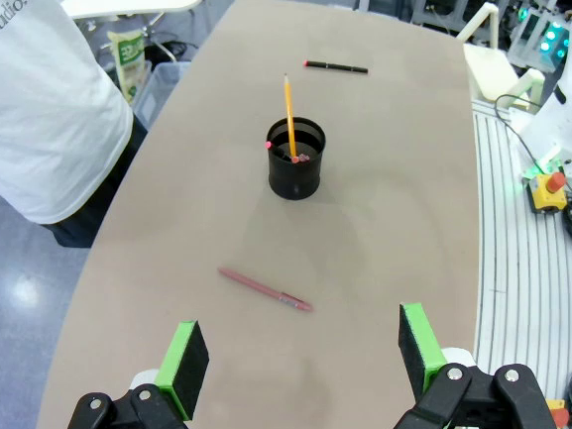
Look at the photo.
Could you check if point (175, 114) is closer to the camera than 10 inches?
No.
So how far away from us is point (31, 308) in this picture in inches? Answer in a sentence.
The distance from the camera to point (31, 308) is 54.5 inches.
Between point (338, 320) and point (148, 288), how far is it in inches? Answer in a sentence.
Measured point to point, point (148, 288) and point (338, 320) are 10.9 inches apart.
